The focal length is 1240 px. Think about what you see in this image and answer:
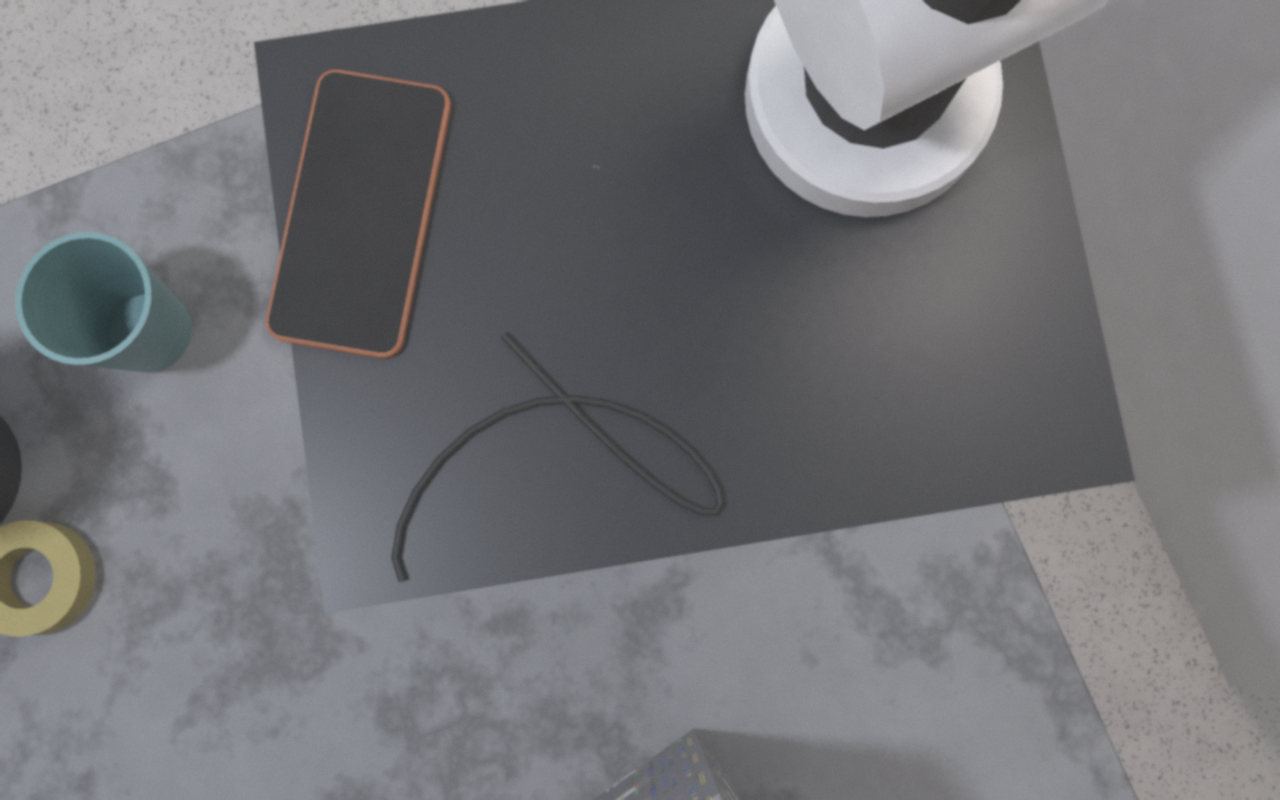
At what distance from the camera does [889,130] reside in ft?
2.099

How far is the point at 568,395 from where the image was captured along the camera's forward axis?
678mm

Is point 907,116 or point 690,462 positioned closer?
point 907,116

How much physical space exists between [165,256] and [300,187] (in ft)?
0.280

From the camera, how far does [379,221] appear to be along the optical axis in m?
0.687

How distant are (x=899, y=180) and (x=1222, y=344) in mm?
545

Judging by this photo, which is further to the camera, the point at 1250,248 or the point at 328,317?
the point at 1250,248

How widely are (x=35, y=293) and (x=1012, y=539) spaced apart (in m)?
0.521

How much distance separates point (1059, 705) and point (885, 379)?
0.196 m

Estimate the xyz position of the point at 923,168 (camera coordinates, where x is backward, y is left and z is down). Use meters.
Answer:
(-0.665, -0.152, -0.124)

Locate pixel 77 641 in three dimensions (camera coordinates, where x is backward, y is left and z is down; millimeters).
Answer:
(-662, 301, 129)

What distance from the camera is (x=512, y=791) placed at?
65.2 cm

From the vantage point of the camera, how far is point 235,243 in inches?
27.30

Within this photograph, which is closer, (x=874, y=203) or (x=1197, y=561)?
(x=874, y=203)

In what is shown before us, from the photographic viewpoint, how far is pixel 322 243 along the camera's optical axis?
0.685 meters

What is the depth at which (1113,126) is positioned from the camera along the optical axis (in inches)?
43.21

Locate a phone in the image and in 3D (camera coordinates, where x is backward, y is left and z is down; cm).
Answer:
[358,214], at (-68.7, 15.6, -10.3)

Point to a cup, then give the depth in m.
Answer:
[100, 306], 0.668 m

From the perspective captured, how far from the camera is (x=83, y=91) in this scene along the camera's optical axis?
1.412 metres
